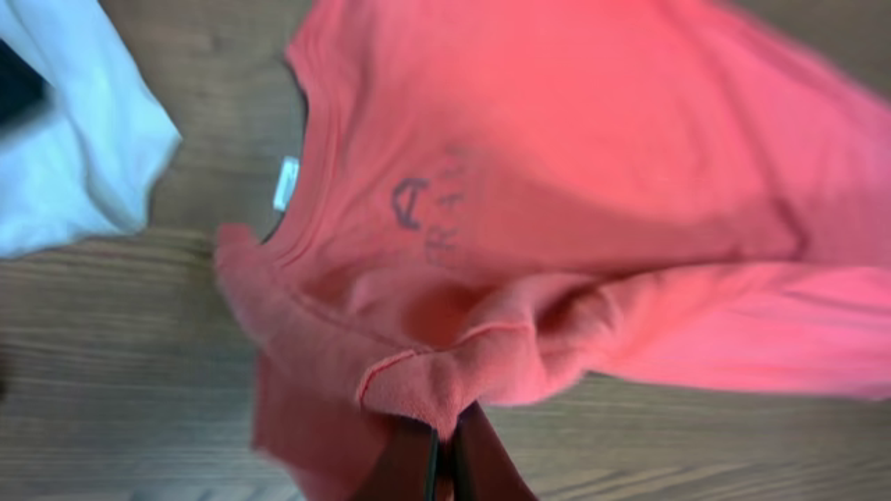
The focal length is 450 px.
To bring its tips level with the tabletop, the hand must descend 22cm.
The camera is 31cm above the tabletop.
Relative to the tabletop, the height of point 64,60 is 4cm.
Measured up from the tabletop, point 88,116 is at 3cm.
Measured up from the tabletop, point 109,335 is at 0cm.
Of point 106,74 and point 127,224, point 127,224 is lower.
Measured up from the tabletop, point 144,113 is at 3cm.
